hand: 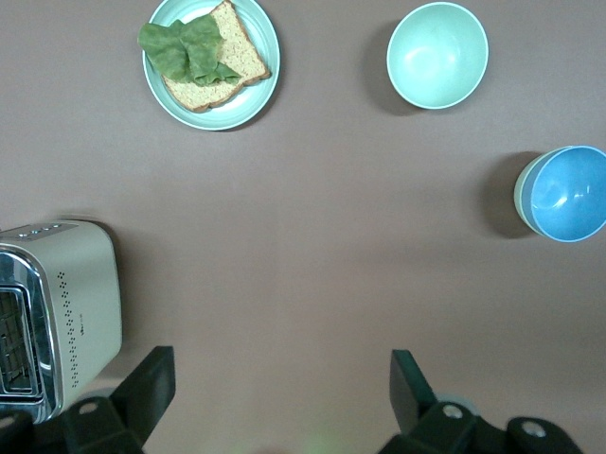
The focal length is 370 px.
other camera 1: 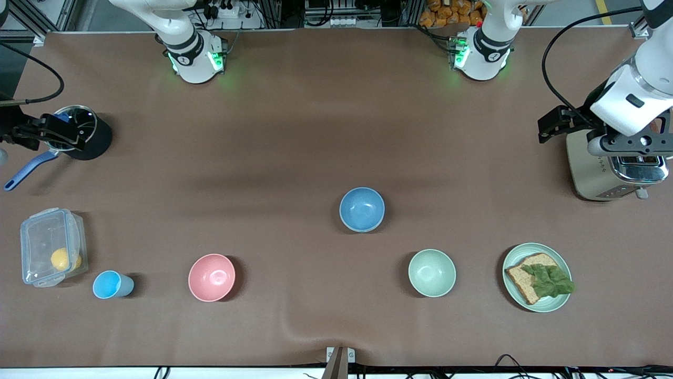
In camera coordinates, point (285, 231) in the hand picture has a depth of 0.597 m.
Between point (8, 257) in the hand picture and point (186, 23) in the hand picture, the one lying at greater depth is point (186, 23) in the hand picture.
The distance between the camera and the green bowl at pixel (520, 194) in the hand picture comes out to 0.525 m.
